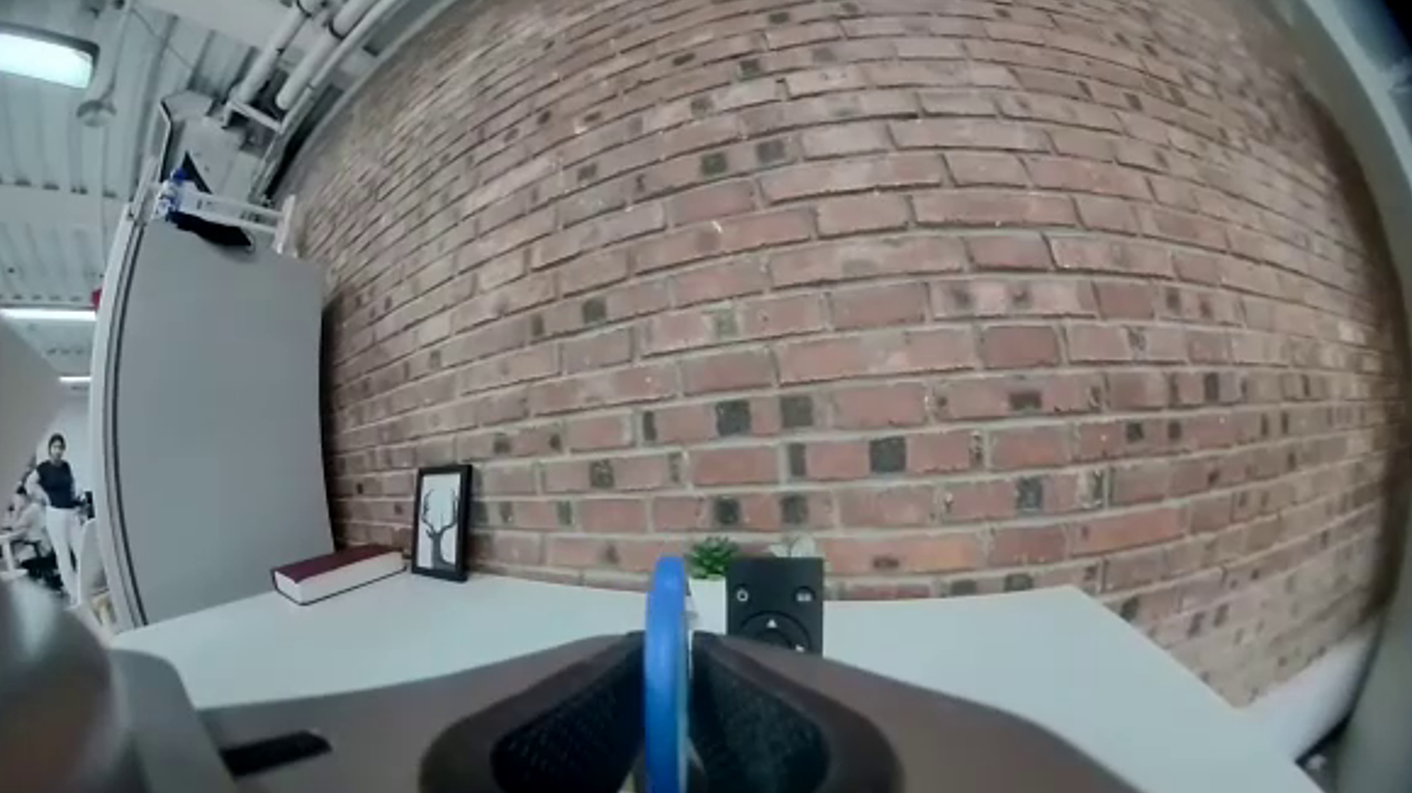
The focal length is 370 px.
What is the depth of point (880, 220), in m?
0.37
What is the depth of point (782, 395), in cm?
42.7
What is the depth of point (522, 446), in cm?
56.7
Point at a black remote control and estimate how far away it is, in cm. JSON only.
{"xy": [777, 606], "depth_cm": 14.3}
